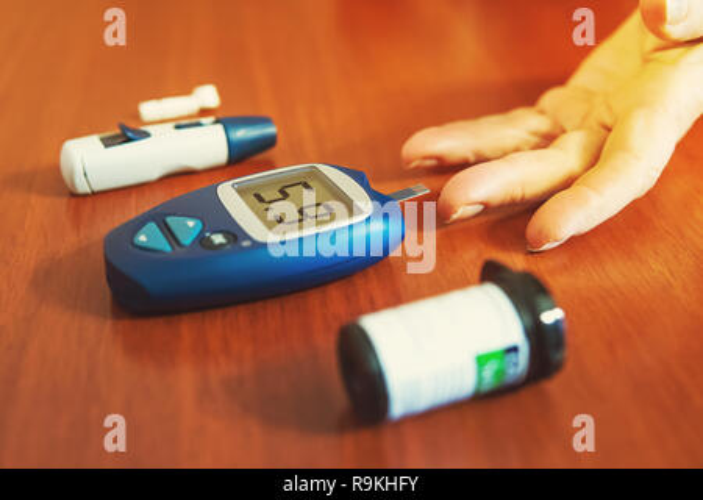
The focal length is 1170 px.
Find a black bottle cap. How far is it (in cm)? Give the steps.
Pixel: (533, 317)
Edge pixels: (499, 263), (558, 369)
Size in pixels = sqrt((558 - 499)^2 + (369 - 263)^2) = 121 px
Real size ≈ 2.9 cm
Distance from the camera = focal length * real size / size in pixels = 1170 * 2.9 / 121 = 28.0 cm
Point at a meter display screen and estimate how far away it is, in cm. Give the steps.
Pixel: (296, 200)
Edge pixels: (239, 196), (353, 205)
Size in pixels = sqrt((353 - 239)^2 + (205 - 196)^2) = 114 px
Real size ≈ 3.2 cm
Distance from the camera = focal length * real size / size in pixels = 1170 * 3.2 / 114 = 32.8 cm
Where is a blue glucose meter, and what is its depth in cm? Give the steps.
Pixel: (252, 239)
Edge pixels: (108, 271), (424, 192)
Size in pixels = sqrt((424 - 108)^2 + (271 - 192)^2) = 326 px
Real size ≈ 8.8 cm
Distance from the camera = focal length * real size / size in pixels = 1170 * 8.8 / 326 = 31.6 cm
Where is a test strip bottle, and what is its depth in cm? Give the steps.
Pixel: (452, 346)
Edge pixels: (342, 378), (563, 313)
Size in pixels = sqrt((563 - 342)^2 + (378 - 313)^2) = 230 px
Real size ≈ 5.4 cm
Distance from the camera = focal length * real size / size in pixels = 1170 * 5.4 / 230 = 27.5 cm
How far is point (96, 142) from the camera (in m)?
0.374
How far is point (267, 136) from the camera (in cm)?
39.8
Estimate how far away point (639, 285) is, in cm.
32.5
